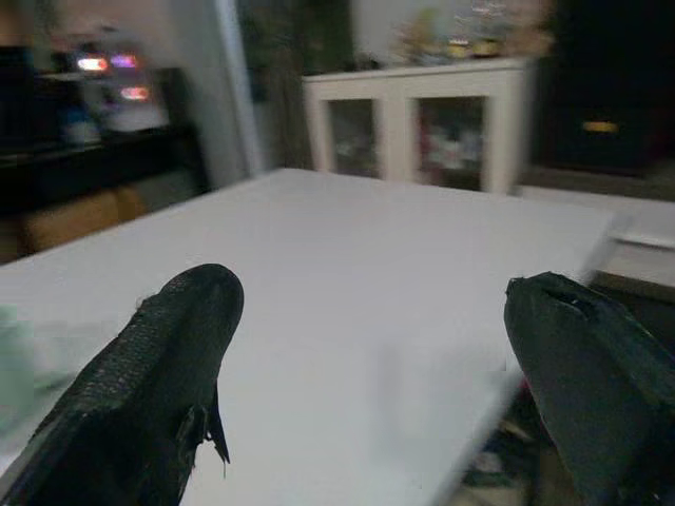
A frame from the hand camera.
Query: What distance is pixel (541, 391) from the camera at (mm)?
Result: About 88 millimetres.
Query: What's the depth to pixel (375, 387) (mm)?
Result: About 327 millimetres.
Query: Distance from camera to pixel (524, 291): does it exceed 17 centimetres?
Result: No.
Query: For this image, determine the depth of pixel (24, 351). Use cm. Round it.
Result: About 34 centimetres.
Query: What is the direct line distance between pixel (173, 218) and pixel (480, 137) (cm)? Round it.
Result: About 78 centimetres.
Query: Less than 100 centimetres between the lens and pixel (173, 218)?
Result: Yes.
